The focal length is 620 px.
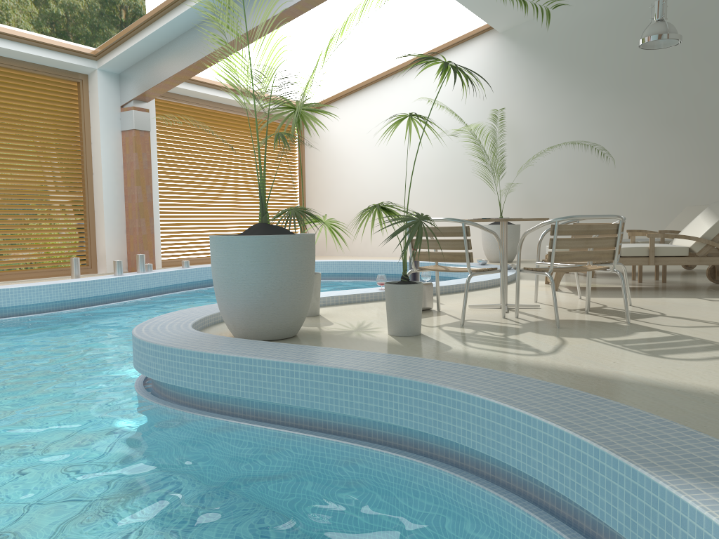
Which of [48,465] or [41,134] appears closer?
[48,465]

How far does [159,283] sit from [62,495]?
22.0 ft

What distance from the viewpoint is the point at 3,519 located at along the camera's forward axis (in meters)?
2.07

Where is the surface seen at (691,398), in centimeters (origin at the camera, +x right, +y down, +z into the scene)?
(130, 50, 243)

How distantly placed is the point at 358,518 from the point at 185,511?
0.59m

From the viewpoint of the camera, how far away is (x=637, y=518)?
1.56 meters

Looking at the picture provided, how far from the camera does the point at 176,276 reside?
904 cm

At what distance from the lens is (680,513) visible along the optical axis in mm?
1402

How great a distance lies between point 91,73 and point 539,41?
24.5ft

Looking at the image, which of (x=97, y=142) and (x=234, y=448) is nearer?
(x=234, y=448)

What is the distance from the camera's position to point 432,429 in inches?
95.8

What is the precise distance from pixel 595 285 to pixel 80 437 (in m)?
5.35

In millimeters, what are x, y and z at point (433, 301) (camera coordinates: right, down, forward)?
(660, 285, 5552)

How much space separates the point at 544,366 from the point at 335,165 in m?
10.9

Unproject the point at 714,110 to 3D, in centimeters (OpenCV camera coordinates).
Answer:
(552, -247, 969)

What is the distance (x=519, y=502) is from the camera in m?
2.11

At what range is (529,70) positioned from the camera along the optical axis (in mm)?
11155

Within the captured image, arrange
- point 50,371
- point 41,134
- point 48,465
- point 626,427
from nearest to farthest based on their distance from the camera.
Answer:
point 626,427 → point 48,465 → point 50,371 → point 41,134

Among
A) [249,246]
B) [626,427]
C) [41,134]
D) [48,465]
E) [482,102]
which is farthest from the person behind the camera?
[482,102]

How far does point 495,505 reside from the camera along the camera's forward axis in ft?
6.92

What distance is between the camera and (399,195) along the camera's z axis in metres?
12.7

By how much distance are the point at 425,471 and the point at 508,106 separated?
1006cm

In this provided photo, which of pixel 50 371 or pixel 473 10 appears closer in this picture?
pixel 50 371
